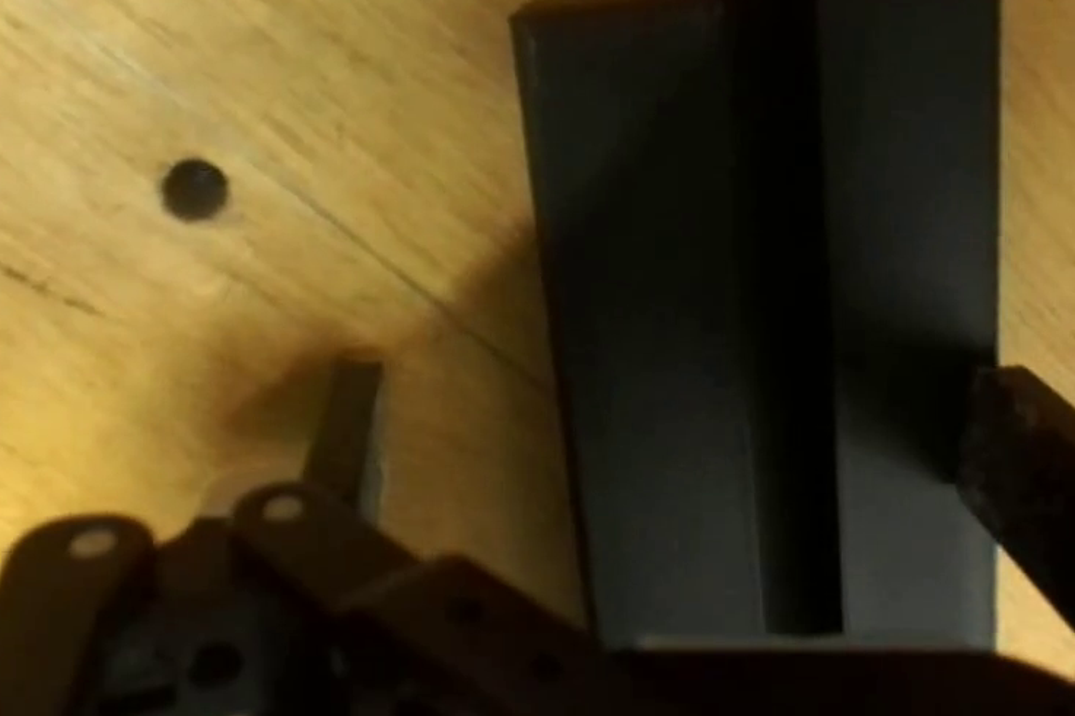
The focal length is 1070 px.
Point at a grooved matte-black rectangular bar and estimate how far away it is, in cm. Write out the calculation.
Pixel: (763, 111)
Opposite edges: (548, 301), (997, 298)
Size in the image = √((997 − 548)² + (301 − 298)²) = 449 px
Real size ≈ 6.0 cm
Distance from the camera = focal length × real size ÷ size in the image = 1070 × 6.0 ÷ 449 = 14.3 cm
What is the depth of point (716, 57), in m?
0.13
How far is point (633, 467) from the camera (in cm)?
14.6
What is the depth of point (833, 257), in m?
0.14
